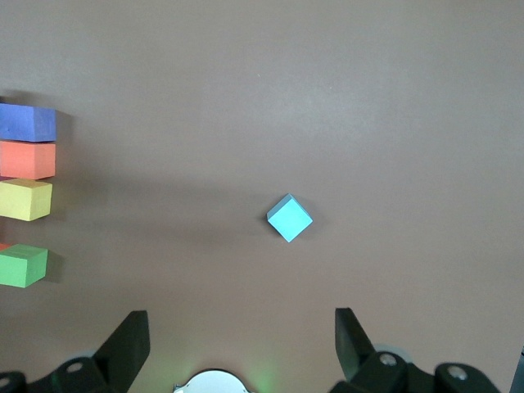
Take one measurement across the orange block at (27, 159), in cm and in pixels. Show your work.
Actual span: about 6.4 cm
Endpoints: (26, 178), (28, 142)
Apparent span = sqrt((28 - 26)^2 + (178 - 142)^2) = 36 px
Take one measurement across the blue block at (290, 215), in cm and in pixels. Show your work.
Actual span: about 6.1 cm
Endpoints: (276, 229), (301, 206)
Apparent span = sqrt((301 - 276)^2 + (229 - 206)^2) = 34 px
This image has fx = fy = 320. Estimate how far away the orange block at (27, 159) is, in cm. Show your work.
Distance from the camera = focal length * actual span / apparent span = 320 * 6.4 / 36 = 56.9 cm
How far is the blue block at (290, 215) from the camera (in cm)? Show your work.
Distance from the camera = focal length * actual span / apparent span = 320 * 6.1 / 34 = 57.4 cm
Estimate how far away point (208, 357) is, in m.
0.694
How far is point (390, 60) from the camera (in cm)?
58.6
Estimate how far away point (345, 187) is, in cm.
63.0
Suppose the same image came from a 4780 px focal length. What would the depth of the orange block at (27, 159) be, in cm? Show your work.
Distance from the camera = focal length * actual span / apparent span = 4780 * 6.4 / 36 = 849.8 cm
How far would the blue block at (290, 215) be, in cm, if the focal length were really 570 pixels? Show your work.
Distance from the camera = focal length * actual span / apparent span = 570 * 6.1 / 34 = 102.3 cm
